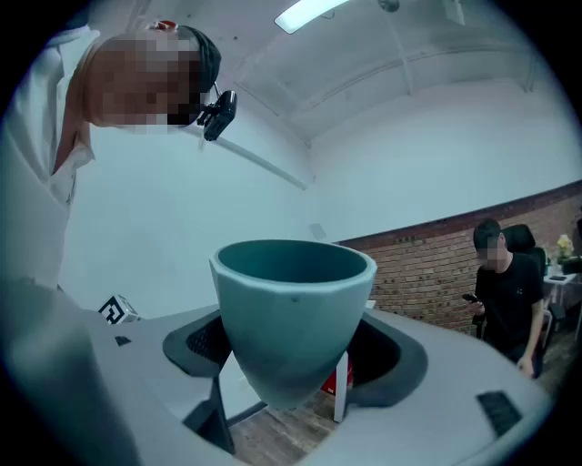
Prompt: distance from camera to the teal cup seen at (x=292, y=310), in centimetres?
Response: 4.8 centimetres

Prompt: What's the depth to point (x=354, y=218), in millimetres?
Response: 1397 millimetres

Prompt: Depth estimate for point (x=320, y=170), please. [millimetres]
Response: 1715 millimetres

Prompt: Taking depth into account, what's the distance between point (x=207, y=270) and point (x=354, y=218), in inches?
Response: 54.9 inches

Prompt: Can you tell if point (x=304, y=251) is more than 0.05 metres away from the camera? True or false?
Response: true

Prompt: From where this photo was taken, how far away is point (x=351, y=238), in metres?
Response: 1.403 metres

